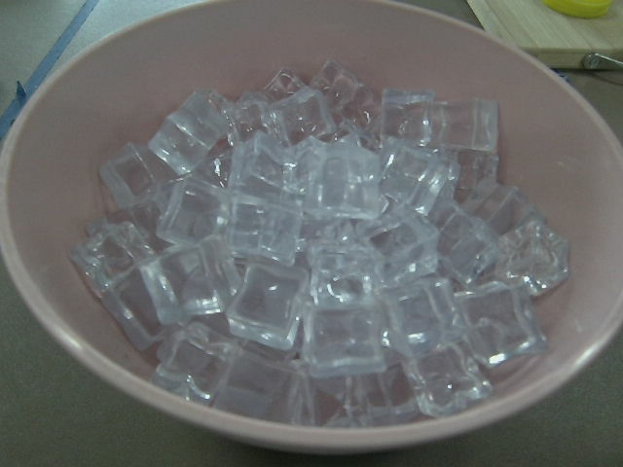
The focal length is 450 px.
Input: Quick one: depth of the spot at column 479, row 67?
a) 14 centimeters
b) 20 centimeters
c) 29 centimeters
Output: b
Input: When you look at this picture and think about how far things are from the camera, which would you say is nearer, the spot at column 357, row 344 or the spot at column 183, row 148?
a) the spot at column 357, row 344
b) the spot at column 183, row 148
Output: a
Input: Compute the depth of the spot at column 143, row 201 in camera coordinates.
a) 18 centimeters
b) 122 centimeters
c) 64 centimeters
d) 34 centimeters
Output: a
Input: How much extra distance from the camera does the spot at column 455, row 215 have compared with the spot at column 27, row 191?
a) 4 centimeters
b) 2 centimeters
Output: a
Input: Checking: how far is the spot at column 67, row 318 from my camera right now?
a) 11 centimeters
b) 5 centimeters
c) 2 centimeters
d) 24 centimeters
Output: a
